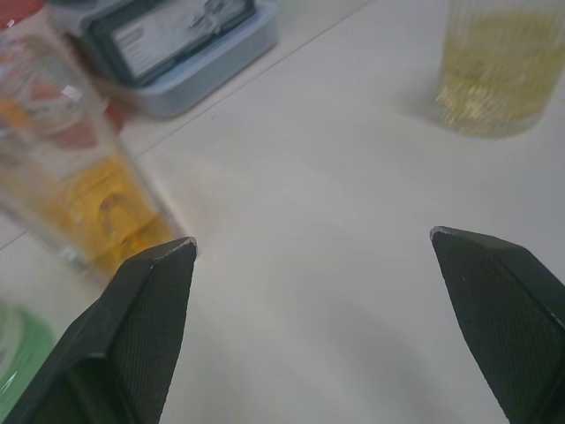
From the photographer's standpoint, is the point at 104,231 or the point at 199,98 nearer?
the point at 104,231

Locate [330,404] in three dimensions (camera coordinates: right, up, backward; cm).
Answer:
(1.9, -7.6, -13.6)

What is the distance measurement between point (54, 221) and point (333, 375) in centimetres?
13.6

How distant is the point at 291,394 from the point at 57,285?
151 mm

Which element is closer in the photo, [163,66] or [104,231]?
[104,231]

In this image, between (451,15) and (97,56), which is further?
(97,56)

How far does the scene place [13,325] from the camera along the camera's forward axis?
0.512 feet

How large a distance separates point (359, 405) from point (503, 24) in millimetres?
199

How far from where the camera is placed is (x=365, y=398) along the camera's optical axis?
0.132 metres

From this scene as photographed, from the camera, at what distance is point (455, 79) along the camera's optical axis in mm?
219

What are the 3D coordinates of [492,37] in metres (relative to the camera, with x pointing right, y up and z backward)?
(0.115, 0.095, -0.188)

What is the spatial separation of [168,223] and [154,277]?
12.7 centimetres

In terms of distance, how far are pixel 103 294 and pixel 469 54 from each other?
225 millimetres

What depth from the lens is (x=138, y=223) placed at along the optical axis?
0.574ft

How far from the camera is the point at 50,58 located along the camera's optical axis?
0.159 meters

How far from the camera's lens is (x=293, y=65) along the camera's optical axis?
33.0 centimetres

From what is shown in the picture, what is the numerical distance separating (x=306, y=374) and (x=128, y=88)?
0.261m

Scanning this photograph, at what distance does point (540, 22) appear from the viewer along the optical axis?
0.175 m

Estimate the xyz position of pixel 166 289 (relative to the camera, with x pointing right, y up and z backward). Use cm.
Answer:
(-2.6, -1.7, -7.7)

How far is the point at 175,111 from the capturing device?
1.005 feet

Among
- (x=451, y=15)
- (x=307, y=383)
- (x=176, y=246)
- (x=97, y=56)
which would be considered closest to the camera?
(x=176, y=246)

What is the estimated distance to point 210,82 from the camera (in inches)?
12.41

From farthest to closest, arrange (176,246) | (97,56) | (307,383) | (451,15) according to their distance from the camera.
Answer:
(97,56) → (451,15) → (307,383) → (176,246)
